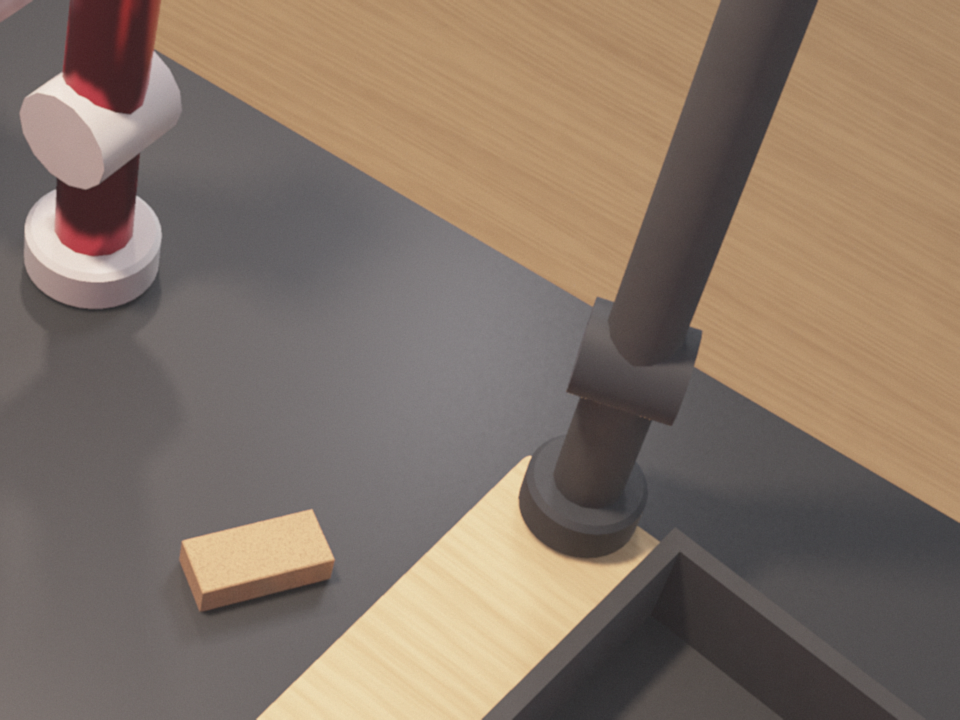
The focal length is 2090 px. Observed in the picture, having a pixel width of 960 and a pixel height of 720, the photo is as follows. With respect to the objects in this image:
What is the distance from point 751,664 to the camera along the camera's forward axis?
4.211 ft

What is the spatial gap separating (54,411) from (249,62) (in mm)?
1606

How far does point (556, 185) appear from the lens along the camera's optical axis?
2.843 metres

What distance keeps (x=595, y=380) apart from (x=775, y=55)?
252 millimetres

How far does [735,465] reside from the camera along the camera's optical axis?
4.658 ft

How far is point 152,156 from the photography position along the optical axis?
1.502 m

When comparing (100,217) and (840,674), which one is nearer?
(840,674)

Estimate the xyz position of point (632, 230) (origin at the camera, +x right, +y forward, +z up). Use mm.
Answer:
(206, 2815, 175)

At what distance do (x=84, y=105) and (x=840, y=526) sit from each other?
1.861 ft

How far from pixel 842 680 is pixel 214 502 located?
0.404 m

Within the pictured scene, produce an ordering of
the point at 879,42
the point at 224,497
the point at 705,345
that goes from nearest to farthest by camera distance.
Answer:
the point at 224,497 → the point at 705,345 → the point at 879,42

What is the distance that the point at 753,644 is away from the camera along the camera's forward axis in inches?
50.06

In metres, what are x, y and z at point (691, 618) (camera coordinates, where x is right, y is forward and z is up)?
(0.131, 1.298, -0.161)

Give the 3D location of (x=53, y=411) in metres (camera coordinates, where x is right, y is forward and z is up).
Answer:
(-0.274, 1.342, -0.033)

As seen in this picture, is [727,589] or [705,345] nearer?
[727,589]

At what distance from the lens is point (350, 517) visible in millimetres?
1333

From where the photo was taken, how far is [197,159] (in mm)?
1508

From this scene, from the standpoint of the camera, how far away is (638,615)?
1291mm

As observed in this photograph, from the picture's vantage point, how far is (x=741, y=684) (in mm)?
1301

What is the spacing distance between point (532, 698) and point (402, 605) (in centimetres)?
14.3

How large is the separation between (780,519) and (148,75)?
50.6 centimetres

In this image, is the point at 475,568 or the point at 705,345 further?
the point at 705,345

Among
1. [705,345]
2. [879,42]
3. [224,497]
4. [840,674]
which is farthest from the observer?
[879,42]
